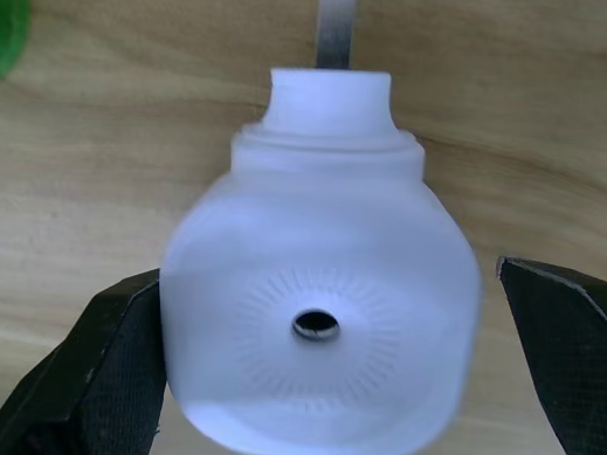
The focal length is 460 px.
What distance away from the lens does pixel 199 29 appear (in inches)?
4.08

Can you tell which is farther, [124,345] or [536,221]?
[536,221]

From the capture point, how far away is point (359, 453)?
8.4cm

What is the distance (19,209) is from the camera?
0.398 ft

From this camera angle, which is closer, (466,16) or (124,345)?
(124,345)

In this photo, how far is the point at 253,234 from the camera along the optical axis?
0.257ft

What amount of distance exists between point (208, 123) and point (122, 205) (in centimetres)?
3.2

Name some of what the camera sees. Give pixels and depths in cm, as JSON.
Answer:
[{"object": "white mosquito repellent heater", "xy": [317, 347], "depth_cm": 8.0}]

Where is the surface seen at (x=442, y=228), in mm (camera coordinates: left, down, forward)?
(-25, 0, 82)

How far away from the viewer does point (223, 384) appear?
0.270 feet

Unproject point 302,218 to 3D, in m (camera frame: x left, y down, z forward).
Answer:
(0.000, -0.002, 0.077)

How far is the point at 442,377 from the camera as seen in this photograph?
0.08 m

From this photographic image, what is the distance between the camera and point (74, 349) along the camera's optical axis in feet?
0.21

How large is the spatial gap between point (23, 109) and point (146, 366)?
74 millimetres

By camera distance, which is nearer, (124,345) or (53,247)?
(124,345)

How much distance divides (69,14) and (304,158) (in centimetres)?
7.1

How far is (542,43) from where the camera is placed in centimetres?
10.2

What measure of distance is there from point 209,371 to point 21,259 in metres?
0.08
